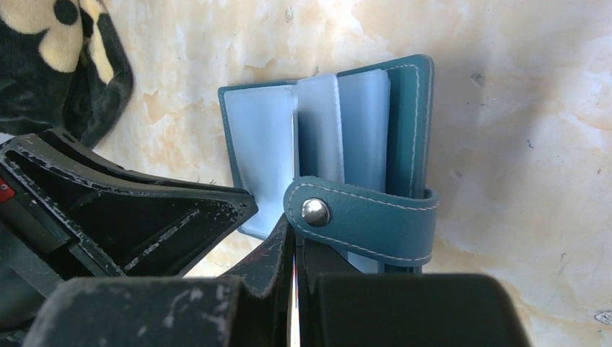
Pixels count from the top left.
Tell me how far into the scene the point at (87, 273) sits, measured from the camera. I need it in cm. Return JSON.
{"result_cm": 15.0}
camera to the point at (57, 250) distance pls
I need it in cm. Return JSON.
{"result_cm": 14.2}
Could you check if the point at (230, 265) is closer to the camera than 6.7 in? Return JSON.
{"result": false}
